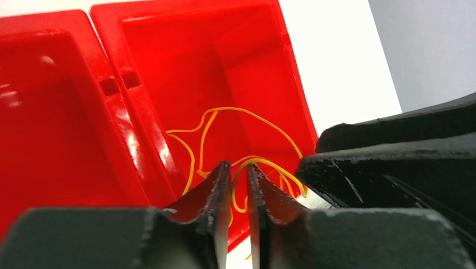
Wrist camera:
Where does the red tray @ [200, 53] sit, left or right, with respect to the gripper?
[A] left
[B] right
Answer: [A] left
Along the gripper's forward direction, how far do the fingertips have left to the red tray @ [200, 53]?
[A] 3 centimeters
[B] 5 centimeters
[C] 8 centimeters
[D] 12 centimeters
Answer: [D] 12 centimeters
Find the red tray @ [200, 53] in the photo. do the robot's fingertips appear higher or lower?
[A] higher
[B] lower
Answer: [B] lower
